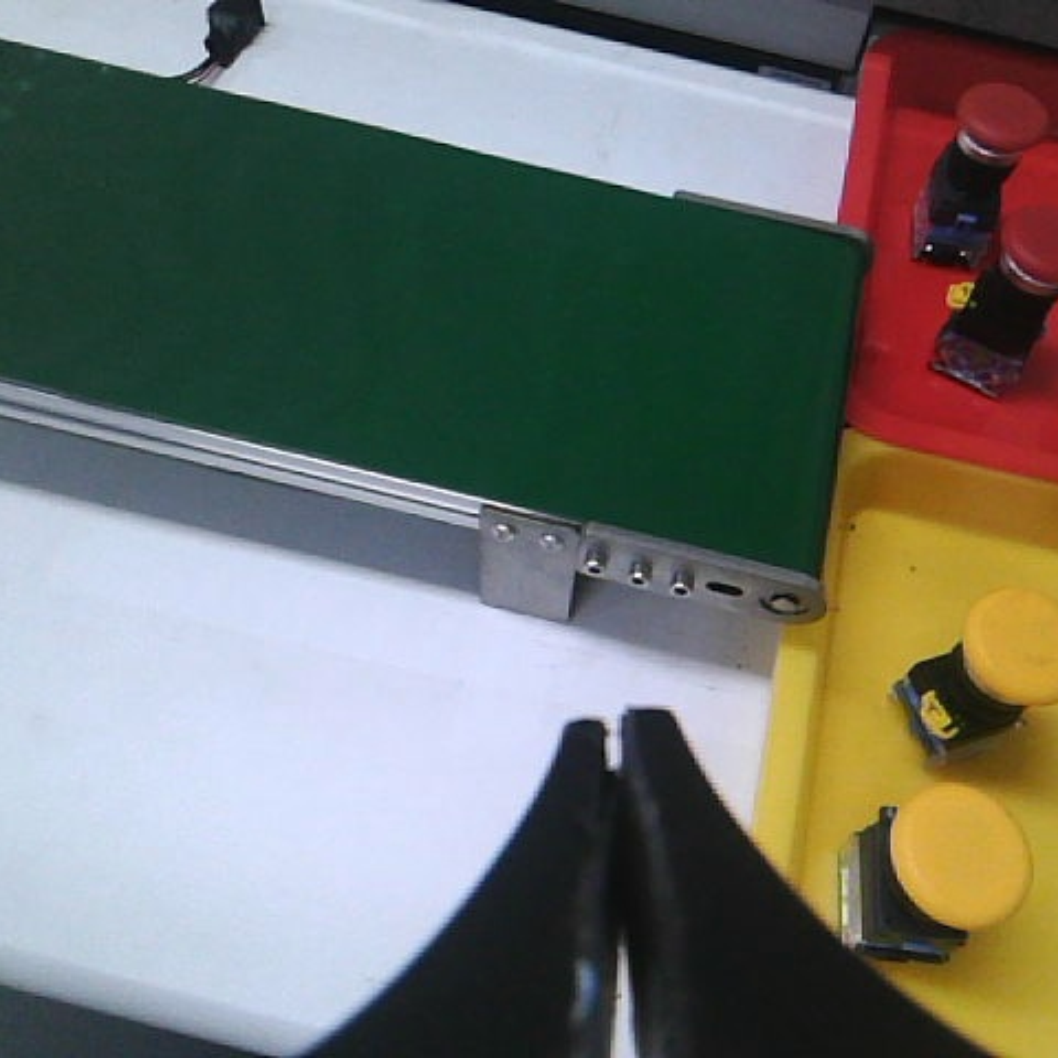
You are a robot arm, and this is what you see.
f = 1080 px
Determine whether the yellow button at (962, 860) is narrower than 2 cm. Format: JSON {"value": false}
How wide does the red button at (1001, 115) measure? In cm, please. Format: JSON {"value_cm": 3.6}
